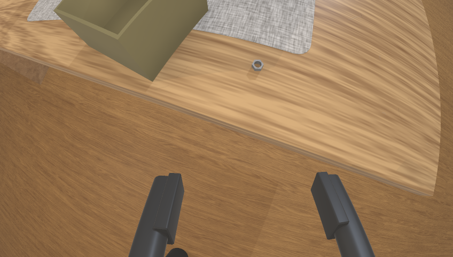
[INFO] offset from gripper axis to the nut: 0.017 metres to the right / 0.025 metres up
[INFO] fingertip-to-bin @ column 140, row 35 displacement: 0.077 metres to the left / 0.059 metres up / 0.086 metres forward
[INFO] pixel column 293, row 131 forward separation from the jaw tips along the gripper's pointing direction: 0.085 metres
